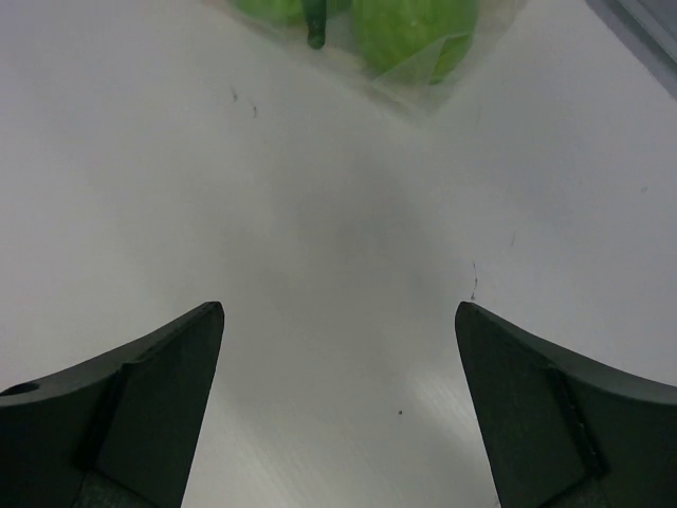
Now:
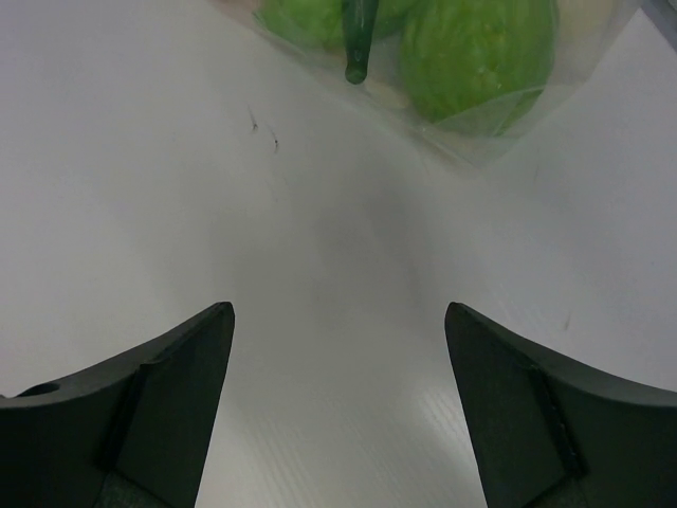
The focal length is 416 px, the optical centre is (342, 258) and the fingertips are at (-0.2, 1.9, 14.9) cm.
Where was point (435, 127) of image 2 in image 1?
[384, 77]
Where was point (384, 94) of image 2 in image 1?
[343, 58]
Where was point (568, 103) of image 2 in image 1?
[497, 50]
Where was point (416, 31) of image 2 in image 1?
out of view
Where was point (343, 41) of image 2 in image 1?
[303, 13]
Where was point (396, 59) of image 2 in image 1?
[349, 27]
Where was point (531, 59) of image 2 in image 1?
[452, 11]
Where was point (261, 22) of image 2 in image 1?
[235, 6]
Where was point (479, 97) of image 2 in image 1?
[415, 47]
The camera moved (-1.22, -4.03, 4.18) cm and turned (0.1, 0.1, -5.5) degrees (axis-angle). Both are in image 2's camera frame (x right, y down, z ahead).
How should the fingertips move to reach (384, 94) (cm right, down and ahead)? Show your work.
In image 1: (343, 58)
Lens distortion: small
With the camera's turn undone = (343, 58) rotated by (-0.1, -0.1, 5.5) degrees = (361, 60)
Disparity in y = 60 − 94 = -34 px
Pixels from centre = 60 − 258 = -198 px
Depth = (focal length × move down − pixels from centre × move ahead) ÷ disparity = (416 × (-4.03) − (-198) × 4.18) ÷ (-34) = (-1676.48 − (-827.64)) ÷ (-34) = -848.84 ÷ (-34) = 25.0 cm
Right of the camera = (x − centre x) × depth ÷ focal length = (384 − 342) × 25.0 ÷ 416 = 2.5 cm
Down from the camera = (y − centre y) × depth ÷ focal length = (94 − 258) × 25.0 ÷ 416 = -9.9 cm
From the fingertips = (right, down, depth) − fingertips = (2.5, -9.9, 25.0) − (-0.2, 1.9, 14.9) = (2.7, -11.8, 10.1) cm
Between the fingers? no
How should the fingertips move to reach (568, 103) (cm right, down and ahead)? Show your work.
In image 1: (497, 50)
Lens distortion: small
With the camera's turn undone = (497, 50) rotated by (-0.1, -0.1, 5.5) degrees = (515, 67)
Disparity in x = 515 − 568 = -53 px
Pixels from centre = 515 − 342 = 173 px
Depth = (focal length × move right − pixels from centre × move ahead) ÷ disparity = (416 × (-1.22) − 173 × 4.18) ÷ (-53) = (-507.52 − 723.14) ÷ (-53) = -1230.66 ÷ (-53) = 23.2 cm
Right of the camera ≈ 12.8 cm
Down from the camera ≈ -8.8 cm
From the fingertips = (right, down, depth) − fingertips = (12.8, -8.8, 23.2) − (-0.2, 1.9, 14.9) = (13.0, -10.7, 8.3) cm
Between the fingers? no
